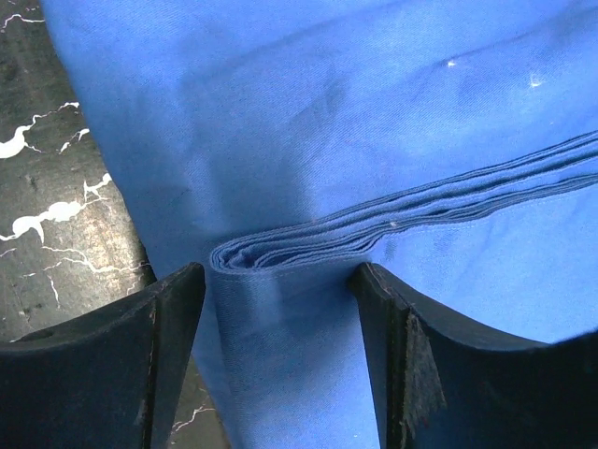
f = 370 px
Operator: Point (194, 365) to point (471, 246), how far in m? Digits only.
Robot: 0.149
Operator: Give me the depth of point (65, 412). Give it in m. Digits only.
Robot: 0.060
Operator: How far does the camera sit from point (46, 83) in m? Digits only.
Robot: 0.152
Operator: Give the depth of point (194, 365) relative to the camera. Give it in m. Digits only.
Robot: 0.194
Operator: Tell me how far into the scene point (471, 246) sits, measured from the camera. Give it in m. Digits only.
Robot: 0.149
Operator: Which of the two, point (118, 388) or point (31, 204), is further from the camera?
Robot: point (31, 204)
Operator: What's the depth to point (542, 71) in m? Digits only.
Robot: 0.159
